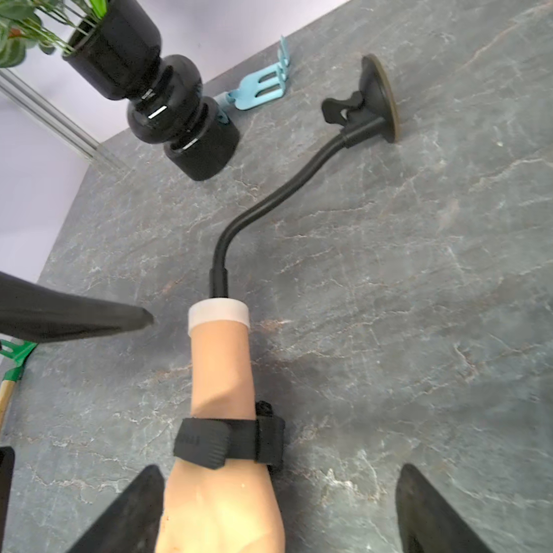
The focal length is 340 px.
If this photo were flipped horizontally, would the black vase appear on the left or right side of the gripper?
Right.
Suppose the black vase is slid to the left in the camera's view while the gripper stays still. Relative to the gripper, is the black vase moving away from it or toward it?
Away from it.
